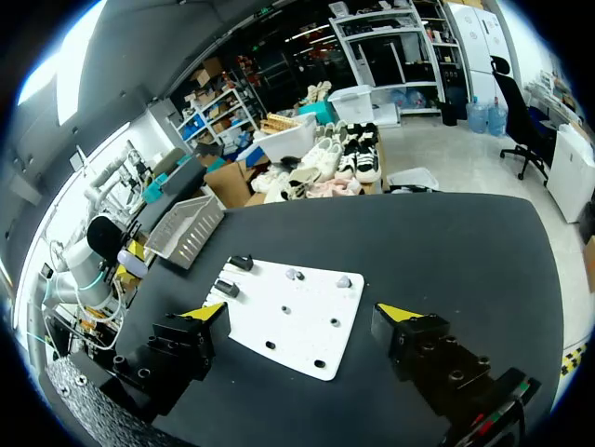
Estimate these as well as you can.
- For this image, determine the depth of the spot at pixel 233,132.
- 329.6 cm.
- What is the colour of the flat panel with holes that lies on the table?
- The panel is white.
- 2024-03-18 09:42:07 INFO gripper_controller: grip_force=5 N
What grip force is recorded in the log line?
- The recorded grip force is 5 N.
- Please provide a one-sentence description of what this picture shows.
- The picture shows a wide-angle view of a dark table holding a flat panel with holes and several small pieces, with two gripper parts in the foreground and a cluttered workshop with shoes, shelves and an office chair in the background.
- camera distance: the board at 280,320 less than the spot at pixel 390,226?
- Yes.
